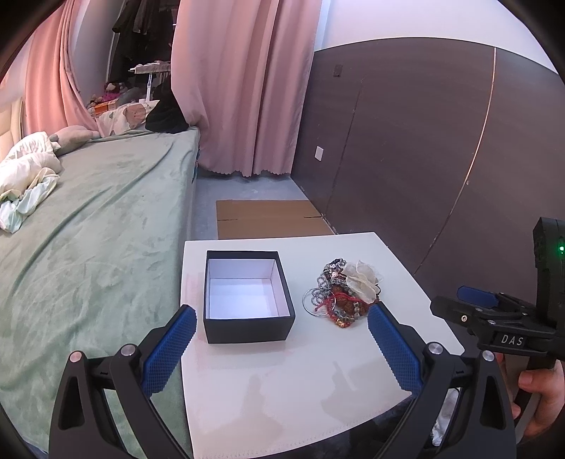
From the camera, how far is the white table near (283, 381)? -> Around 22.2 centimeters.
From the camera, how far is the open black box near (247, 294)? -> Around 32.1 centimeters.
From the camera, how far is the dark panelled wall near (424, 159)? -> Around 66.4 centimeters.
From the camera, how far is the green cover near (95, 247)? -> Around 32.2 centimeters.
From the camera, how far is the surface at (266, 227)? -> Around 126.2 centimeters.
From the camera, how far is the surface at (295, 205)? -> Around 152.6 centimeters.
